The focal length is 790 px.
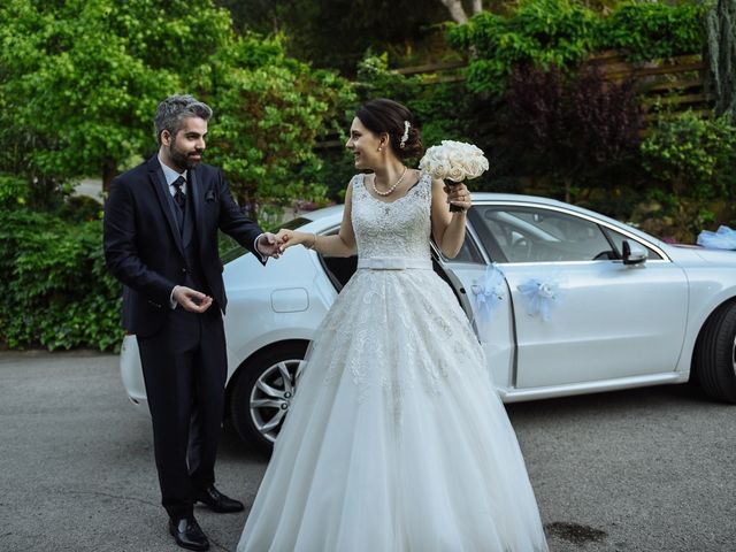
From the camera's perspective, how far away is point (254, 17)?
23031 millimetres

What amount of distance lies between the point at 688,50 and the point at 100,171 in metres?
8.40

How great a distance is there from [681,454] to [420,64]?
1332 cm

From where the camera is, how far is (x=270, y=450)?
15.3 ft

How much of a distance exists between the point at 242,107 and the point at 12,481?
533cm

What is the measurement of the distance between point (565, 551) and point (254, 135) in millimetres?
6472

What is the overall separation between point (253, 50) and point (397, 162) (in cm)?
1144

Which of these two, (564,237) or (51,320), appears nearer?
(564,237)

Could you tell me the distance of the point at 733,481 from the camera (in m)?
4.20

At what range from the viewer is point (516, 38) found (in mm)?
11500

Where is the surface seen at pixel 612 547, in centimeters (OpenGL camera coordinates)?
(108, -120, -347)

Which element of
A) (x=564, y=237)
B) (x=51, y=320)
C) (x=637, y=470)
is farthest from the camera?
(x=51, y=320)

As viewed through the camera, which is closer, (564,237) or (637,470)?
(637,470)

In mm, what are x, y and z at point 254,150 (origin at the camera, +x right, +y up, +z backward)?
(-1235, 1373, -8578)

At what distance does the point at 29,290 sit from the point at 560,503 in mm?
6230

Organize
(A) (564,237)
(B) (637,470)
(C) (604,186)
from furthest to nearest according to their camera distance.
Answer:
(C) (604,186)
(A) (564,237)
(B) (637,470)

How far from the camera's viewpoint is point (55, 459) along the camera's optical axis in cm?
490

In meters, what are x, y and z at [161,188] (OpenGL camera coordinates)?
(-0.93, 0.39, -3.53)

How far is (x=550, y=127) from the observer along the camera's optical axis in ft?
34.1

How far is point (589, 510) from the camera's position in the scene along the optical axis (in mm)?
3898

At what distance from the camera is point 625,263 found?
521cm

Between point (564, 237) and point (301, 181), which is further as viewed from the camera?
point (301, 181)

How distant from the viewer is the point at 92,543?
3.66 metres
